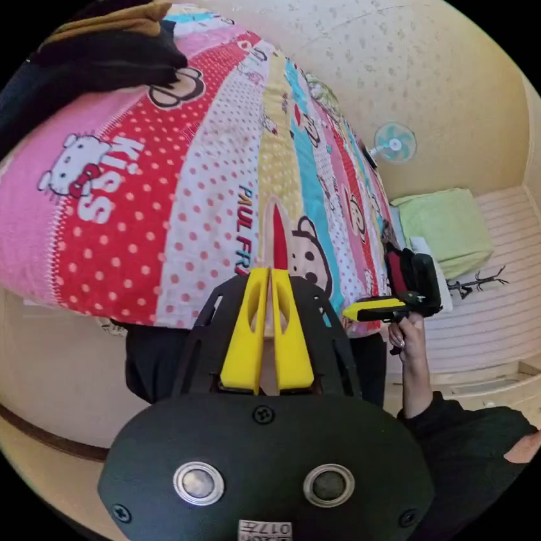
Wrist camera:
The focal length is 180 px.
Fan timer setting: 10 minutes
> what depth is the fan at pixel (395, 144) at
about 102.3 cm
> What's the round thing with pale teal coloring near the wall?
It's a fan.
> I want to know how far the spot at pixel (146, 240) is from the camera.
about 15.6 cm
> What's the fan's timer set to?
10 minutes
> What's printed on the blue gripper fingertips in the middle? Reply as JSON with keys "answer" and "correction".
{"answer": null, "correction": "The fingertips in the middle are yellow, not blue, and no print is visible on them."}
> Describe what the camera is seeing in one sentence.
A fisheye wrist view of a bedroom, with a yellow-tipped gripper pointing at a bed covered in colorful cartoon-print fabric while a person's hand holds another yellow-tipped device at the right.
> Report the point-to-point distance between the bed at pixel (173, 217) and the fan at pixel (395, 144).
about 166.6 cm
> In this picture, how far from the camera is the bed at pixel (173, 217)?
about 17.6 cm
